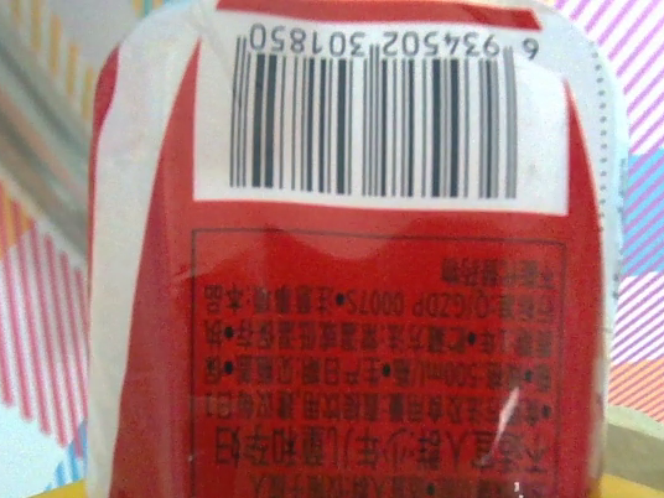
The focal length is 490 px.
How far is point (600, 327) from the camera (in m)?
0.054
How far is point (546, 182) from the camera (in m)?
0.054
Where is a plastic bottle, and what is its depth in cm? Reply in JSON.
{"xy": [353, 322], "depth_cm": 5.4}
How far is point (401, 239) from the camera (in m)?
0.054
